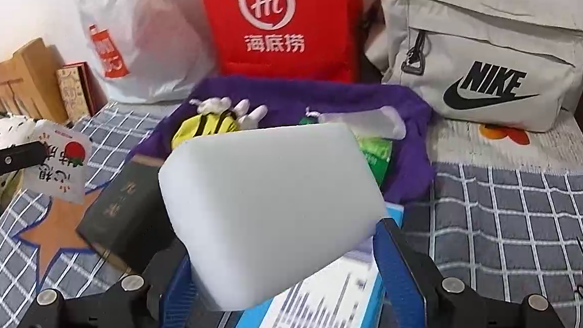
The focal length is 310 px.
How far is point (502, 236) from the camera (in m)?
0.262
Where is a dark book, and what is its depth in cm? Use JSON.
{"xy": [125, 224], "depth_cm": 25.8}
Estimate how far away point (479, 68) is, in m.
0.348
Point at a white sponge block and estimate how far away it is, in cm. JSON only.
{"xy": [268, 206], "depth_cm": 10.0}
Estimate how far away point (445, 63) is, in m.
0.368
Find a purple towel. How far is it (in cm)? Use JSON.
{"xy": [288, 99], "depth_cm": 46.8}
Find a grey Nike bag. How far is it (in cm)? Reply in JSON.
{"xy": [484, 58], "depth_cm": 34.0}
